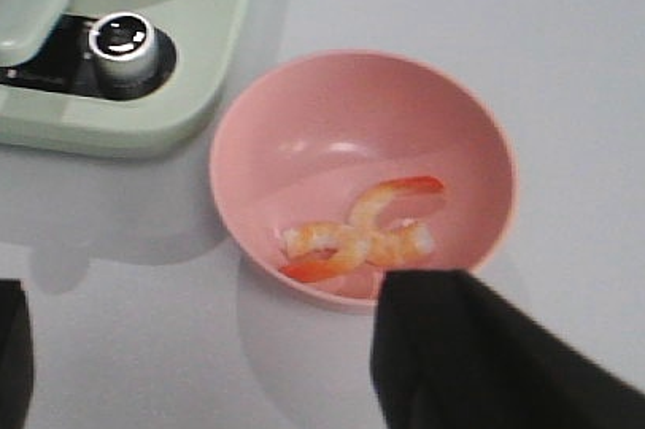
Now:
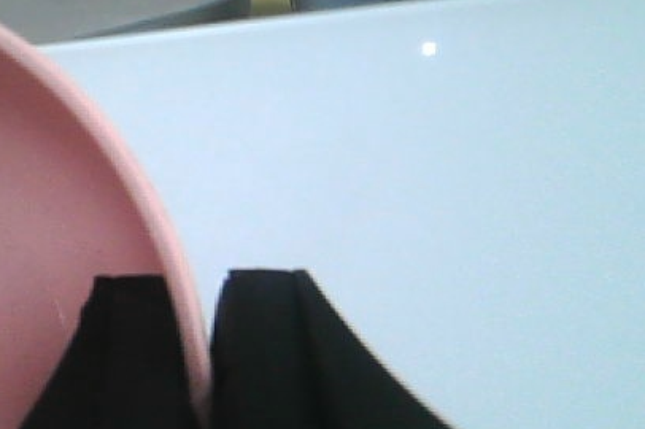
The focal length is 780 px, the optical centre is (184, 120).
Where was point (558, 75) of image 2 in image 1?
out of view
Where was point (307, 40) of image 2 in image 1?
out of view
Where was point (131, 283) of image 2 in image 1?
on the gripper
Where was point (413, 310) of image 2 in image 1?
out of view
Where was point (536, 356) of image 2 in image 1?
out of view
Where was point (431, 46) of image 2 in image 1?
out of view
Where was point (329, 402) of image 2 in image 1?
on the gripper
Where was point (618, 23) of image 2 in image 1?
out of view
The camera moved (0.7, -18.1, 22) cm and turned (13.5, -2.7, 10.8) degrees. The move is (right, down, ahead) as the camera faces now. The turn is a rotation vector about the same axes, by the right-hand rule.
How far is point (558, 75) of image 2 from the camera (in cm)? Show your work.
Match in image 1: out of view, so can't triangulate
Depth ~ 48.3 cm
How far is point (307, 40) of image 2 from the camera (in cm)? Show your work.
Match in image 1: out of view, so can't triangulate
Depth ~ 56.4 cm
